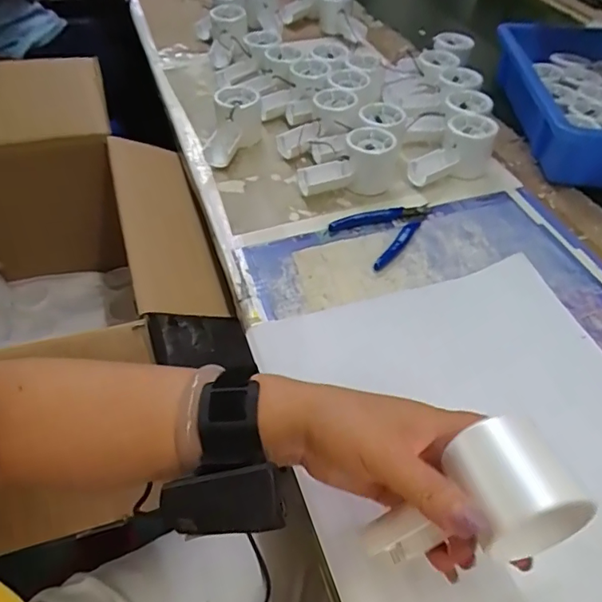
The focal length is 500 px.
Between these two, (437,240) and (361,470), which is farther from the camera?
(437,240)

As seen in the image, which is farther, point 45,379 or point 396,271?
point 396,271

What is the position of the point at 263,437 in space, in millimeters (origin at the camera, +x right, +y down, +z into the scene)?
(-22, 79, 292)

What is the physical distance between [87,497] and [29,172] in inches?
16.33

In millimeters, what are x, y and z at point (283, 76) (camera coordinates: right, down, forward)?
(-26, -323, 721)

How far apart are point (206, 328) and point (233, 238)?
10.7cm

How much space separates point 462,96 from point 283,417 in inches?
21.25

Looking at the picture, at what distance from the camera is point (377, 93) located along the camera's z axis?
2.333 feet

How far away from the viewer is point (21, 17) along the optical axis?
1.011m

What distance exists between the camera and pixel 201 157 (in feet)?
2.056

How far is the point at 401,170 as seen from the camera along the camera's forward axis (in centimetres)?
58.9

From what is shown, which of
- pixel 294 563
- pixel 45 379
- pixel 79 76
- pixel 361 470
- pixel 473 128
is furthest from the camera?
pixel 79 76

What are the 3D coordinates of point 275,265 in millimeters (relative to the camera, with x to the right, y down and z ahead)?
(-26, -36, 504)

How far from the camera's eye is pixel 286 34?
0.897 meters

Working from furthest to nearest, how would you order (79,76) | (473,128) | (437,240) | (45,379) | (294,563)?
(79,76), (473,128), (437,240), (294,563), (45,379)

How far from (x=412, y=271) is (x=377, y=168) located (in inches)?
5.64

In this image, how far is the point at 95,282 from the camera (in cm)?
74.7

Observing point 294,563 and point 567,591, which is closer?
point 567,591

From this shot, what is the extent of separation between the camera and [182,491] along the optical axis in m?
0.285

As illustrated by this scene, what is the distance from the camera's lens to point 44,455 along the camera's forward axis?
307 mm

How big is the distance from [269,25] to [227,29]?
0.359ft

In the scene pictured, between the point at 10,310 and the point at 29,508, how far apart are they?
37.8 cm

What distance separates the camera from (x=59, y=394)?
30.8 cm
